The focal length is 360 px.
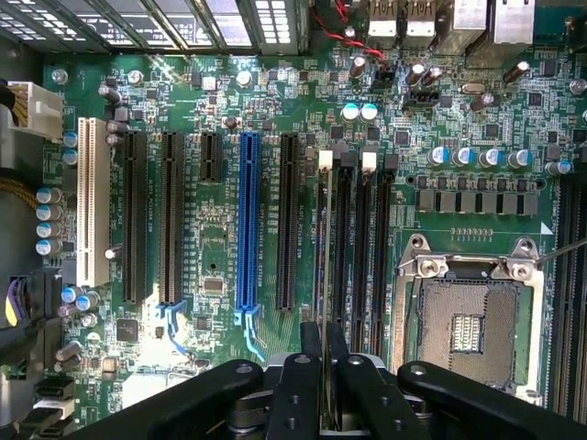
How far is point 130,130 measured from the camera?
183mm

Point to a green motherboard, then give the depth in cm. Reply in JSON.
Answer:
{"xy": [221, 238], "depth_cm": 19.3}

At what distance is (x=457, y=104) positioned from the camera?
184 mm

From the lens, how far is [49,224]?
0.619 ft

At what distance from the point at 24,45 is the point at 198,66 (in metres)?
0.090

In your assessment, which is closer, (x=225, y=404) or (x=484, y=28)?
(x=225, y=404)

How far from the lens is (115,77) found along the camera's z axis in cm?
19.2

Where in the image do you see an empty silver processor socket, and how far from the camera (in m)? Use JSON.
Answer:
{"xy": [468, 321], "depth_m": 0.187}

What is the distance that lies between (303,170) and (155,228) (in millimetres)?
85

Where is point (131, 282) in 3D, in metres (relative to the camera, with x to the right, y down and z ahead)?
(-0.084, 0.030, 0.187)

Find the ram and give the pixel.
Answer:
[326,266]

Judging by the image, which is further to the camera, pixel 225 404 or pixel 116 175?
pixel 116 175

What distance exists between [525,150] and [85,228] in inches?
8.76

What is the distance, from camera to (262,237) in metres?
0.192

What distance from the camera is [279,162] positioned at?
0.625 ft

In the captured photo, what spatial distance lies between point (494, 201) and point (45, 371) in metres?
0.256

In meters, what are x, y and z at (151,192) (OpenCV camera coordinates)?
(-0.076, -0.017, 0.193)

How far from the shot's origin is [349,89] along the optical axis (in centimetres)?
18.7

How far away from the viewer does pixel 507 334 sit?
0.611 feet
